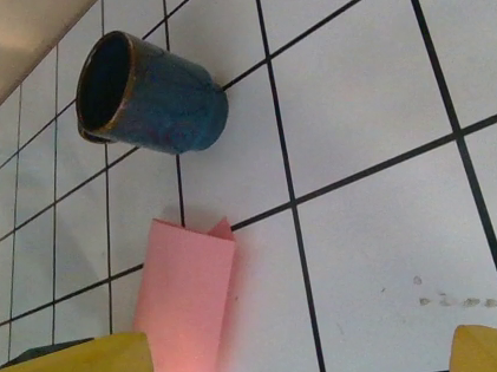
the paper depth value (mm) = 297
estimated width of the mug (mm) = 60
distance camera to the mug (mm) = 263
